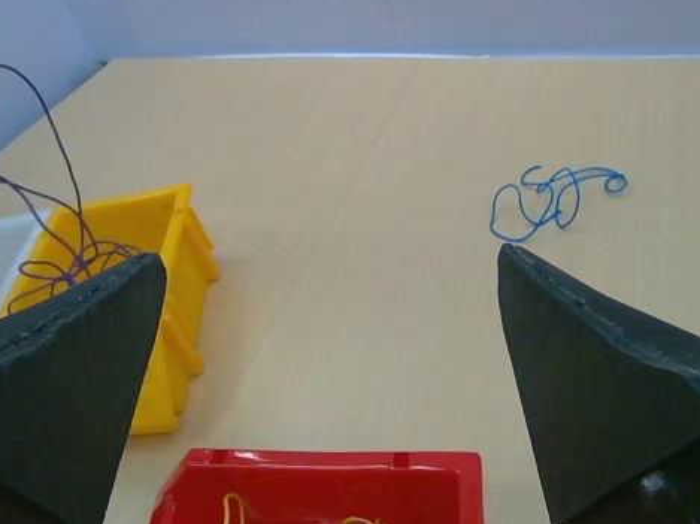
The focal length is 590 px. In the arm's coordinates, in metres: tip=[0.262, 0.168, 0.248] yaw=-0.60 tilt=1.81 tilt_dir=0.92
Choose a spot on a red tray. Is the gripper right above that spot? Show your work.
Red tray: pixel (302, 496)
Where the gripper would land: below the picture
Error right in the picture ≈ -0.062 m
Error up in the picture ≈ 0.034 m
Picture right, in the arm's axes = (cos(yaw), sin(yaw)) = (cos(-0.60), sin(-0.60)) = (0.825, -0.565)
Picture up, in the arm's axes = (-sin(yaw), cos(yaw)) = (0.565, 0.825)
Move = error right · picture right + error up · picture up = -0.062 · (0.825, -0.565) + 0.034 · (0.565, 0.825) = (-0.032, 0.063) m
New position = tip + move = (0.262, 0.168) + (-0.032, 0.063) = (0.230, 0.231) m
Length of the move = √((-0.032)² + 0.063²) = 0.071 m
Lined up (within 0.02 m)? 0.071 ≥ 0.02, so no
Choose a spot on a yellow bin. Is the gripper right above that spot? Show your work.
Yellow bin: pixel (155, 221)
Where the gripper would land: below the picture
Error right in the picture ≈ -0.197 m
Error up in the picture ≈ 0.265 m
Picture right, in the arm's axes = (cos(yaw), sin(yaw)) = (cos(-0.60), sin(-0.60)) = (0.825, -0.565)
Picture up, in the arm's axes = (-sin(yaw), cos(yaw)) = (0.565, 0.825)
Move = error right · picture right + error up · picture up = -0.197 · (0.825, -0.565) + 0.265 · (0.565, 0.825) = (-0.013, 0.330) m
New position = tip + move = (0.262, 0.168) + (-0.013, 0.330) = (0.249, 0.498) m
Length of the move = √((-0.013)² + 0.330²) = 0.330 m
Lined up (within 0.02 m)? 0.330 ≥ 0.02, so no
